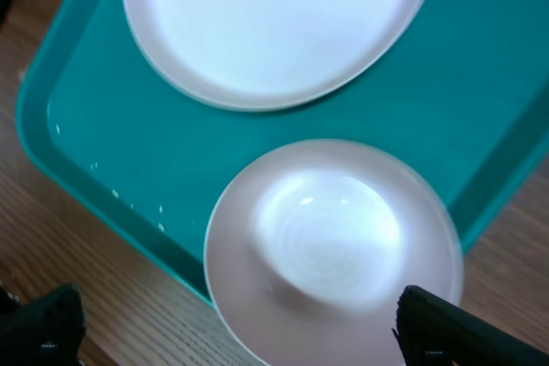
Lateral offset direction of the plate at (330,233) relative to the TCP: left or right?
Right
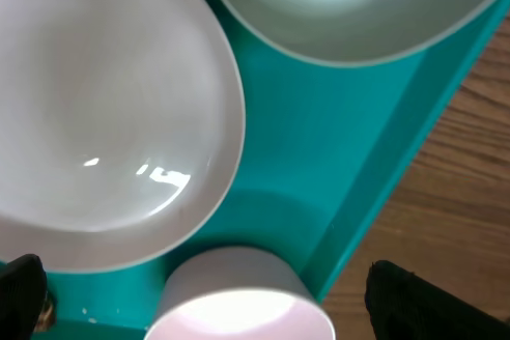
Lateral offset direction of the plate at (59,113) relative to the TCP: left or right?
Left
